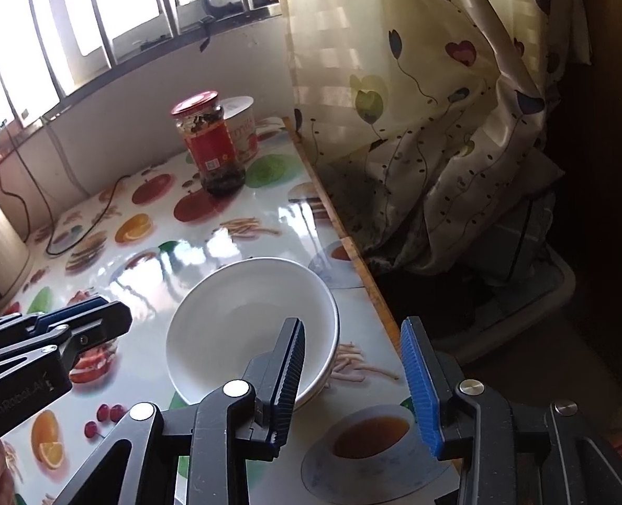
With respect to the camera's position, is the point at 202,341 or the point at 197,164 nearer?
the point at 202,341

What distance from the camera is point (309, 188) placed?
1.285 feet

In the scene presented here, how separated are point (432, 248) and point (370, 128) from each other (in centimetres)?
20.8

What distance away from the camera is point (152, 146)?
581mm

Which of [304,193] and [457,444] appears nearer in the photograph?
[457,444]

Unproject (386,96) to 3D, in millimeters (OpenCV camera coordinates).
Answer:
(99, -214, 393)

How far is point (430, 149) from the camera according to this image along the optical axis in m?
0.44

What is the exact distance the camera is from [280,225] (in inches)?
13.93

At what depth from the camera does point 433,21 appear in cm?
37.9

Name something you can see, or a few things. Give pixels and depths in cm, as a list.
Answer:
- white bowl (251, 332): 21.2 cm

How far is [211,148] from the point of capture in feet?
1.26

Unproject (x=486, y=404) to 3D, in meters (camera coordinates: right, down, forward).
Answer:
(0.043, 0.039, 0.065)

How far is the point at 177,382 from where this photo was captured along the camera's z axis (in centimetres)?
16.7

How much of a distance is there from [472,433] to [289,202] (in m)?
0.34

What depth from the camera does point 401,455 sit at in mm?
170

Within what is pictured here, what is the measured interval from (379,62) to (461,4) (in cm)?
13.9

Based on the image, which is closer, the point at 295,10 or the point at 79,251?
the point at 295,10

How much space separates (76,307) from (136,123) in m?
0.53
